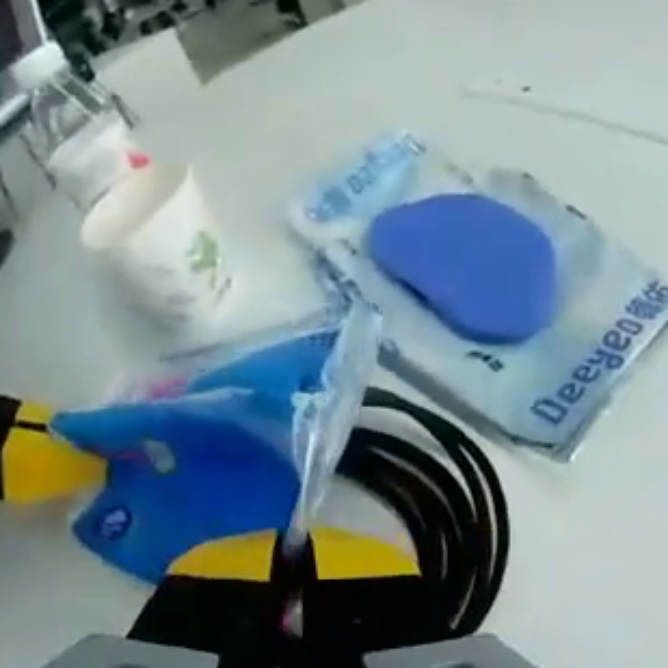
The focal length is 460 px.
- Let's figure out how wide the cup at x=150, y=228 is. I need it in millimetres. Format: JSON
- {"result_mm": 57}
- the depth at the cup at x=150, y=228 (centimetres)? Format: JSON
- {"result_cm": 19.7}
